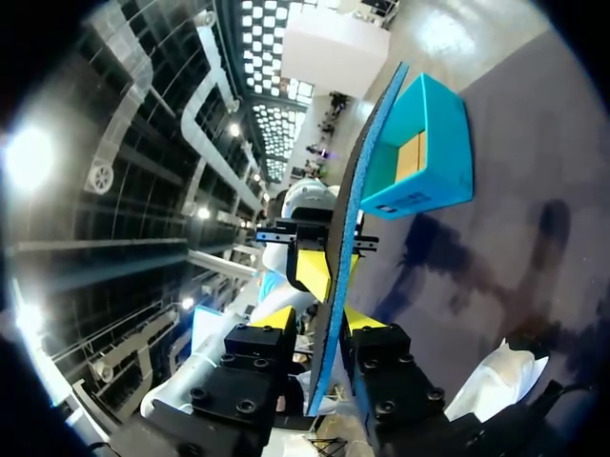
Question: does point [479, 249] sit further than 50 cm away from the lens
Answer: Nope.

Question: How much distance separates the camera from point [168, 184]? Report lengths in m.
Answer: 4.260 m.

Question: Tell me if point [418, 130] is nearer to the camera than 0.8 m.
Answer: Yep.

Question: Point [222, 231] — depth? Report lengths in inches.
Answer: 286.2 in.

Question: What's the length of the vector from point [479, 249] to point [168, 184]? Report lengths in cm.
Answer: 610.7 cm.

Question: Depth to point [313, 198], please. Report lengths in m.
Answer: 0.300 m.

